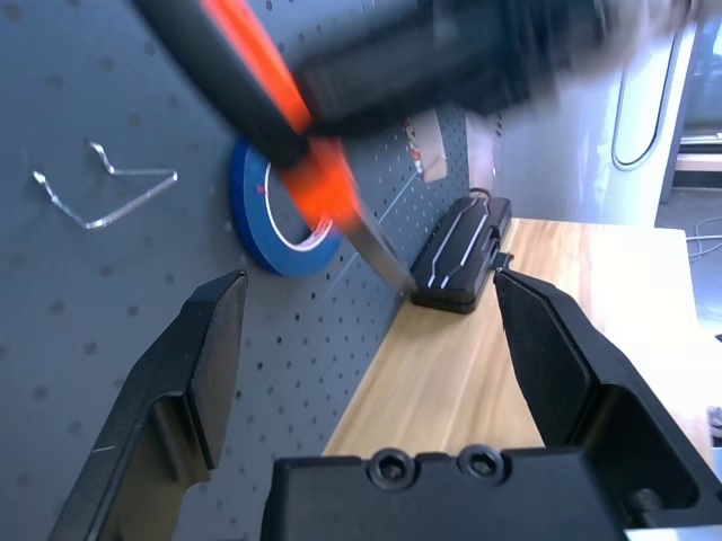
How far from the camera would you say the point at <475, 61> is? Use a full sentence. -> The range from the camera to the point at <475, 61> is 11.3 centimeters.
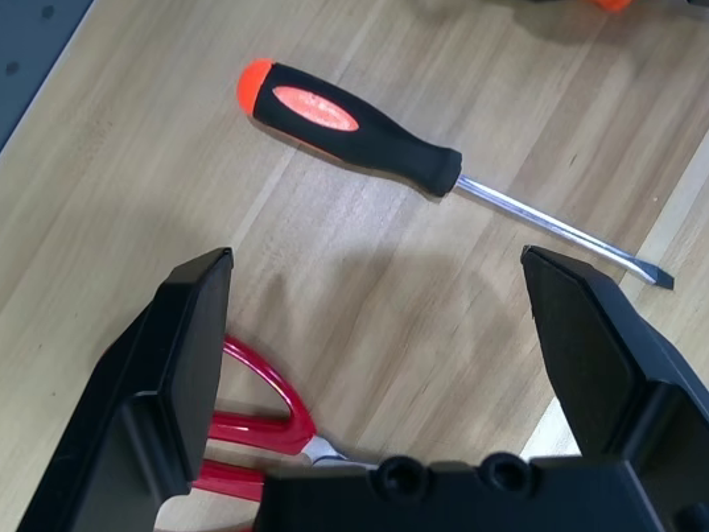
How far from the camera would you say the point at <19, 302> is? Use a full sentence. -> The range from the camera to the point at <19, 302> is 22.1 centimeters.
